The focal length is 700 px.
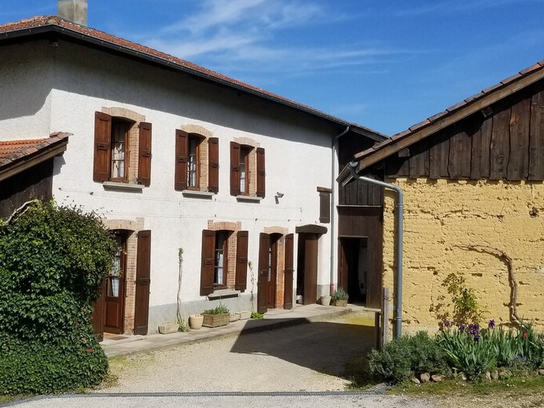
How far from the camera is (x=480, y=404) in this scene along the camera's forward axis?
9142 mm

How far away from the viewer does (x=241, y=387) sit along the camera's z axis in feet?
36.2

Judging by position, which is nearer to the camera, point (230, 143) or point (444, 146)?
point (444, 146)

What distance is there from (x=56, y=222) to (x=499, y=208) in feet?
22.4

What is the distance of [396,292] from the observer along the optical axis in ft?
36.6

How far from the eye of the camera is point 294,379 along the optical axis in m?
11.6

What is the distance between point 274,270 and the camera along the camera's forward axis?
20.9 metres

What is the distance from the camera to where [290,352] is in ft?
46.3

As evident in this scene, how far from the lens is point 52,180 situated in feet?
41.0

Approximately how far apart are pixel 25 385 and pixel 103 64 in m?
6.76

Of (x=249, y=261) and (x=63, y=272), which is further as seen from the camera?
(x=249, y=261)

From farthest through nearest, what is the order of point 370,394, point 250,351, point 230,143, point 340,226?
point 340,226, point 230,143, point 250,351, point 370,394

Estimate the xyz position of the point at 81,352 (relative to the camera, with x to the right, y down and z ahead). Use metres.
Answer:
(-2.93, 2.29, 10.51)

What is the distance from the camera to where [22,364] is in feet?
32.9

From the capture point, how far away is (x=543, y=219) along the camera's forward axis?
36.4 feet

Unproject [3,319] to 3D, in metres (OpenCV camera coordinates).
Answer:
(-4.03, 1.74, 10.18)

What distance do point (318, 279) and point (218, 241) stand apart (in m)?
5.48

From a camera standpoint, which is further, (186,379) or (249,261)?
(249,261)

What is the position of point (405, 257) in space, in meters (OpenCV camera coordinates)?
(2.07, 0.83, 11.24)

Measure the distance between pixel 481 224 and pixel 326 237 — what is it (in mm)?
12171

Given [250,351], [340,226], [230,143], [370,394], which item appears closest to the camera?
[370,394]

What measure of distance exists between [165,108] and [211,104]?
1929 millimetres

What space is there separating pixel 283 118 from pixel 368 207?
470 centimetres
